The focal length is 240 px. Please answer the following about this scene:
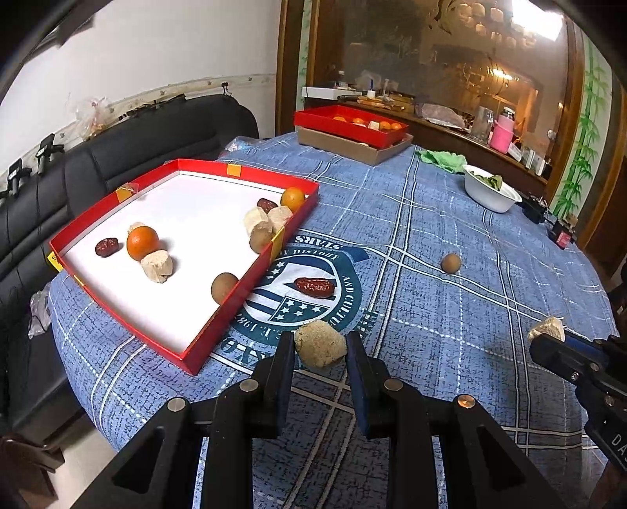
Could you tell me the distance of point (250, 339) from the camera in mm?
167

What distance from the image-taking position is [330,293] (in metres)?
0.197

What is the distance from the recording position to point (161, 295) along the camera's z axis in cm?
17.4

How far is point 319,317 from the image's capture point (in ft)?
0.610

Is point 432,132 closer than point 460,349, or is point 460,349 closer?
point 460,349

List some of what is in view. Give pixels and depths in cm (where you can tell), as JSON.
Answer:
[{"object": "red tray", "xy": [188, 354], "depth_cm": 12.5}, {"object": "black sofa", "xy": [118, 144]}, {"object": "brown round fruit", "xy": [451, 262], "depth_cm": 22.6}, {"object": "red date", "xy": [314, 287], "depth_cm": 19.3}]

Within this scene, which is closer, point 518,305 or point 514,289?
point 518,305

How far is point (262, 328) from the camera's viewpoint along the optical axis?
17.5 cm

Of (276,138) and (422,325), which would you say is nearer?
(422,325)

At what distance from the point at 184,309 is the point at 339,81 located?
1.435 meters

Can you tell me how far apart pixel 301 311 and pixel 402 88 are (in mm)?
1224

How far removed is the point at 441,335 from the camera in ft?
0.592

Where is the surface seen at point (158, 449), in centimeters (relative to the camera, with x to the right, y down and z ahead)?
(-4.9, 5.3, 4.8)

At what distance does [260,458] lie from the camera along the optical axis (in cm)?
10.6

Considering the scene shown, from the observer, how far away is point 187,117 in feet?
2.840

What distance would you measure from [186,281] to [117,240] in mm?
129

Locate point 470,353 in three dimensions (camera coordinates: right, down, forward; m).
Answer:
(0.131, 0.064, 0.167)

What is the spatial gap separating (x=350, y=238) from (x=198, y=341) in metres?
0.191
